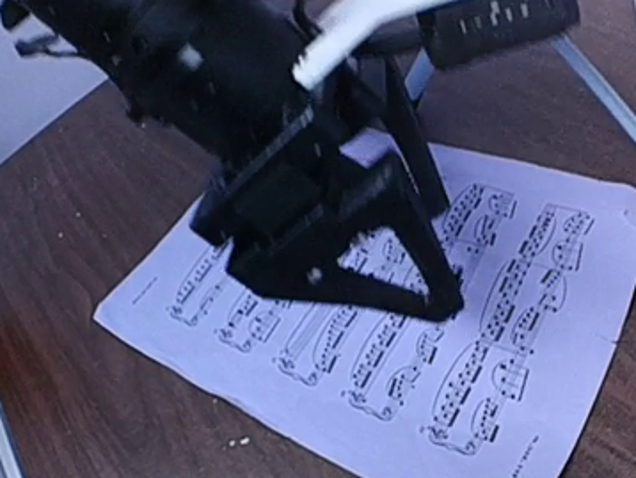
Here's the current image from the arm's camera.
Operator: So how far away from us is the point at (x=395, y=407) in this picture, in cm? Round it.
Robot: I'd say 28 centimetres.
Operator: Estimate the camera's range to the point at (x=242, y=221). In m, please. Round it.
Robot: 0.19 metres from the camera.
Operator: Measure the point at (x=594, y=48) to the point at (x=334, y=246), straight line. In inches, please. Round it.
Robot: Around 13 inches, point to point.
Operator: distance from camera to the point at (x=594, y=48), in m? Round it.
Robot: 0.40 metres from the camera.
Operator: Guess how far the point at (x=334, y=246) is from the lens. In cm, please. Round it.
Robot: 19 centimetres.
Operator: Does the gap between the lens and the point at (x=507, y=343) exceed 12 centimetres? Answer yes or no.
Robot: yes
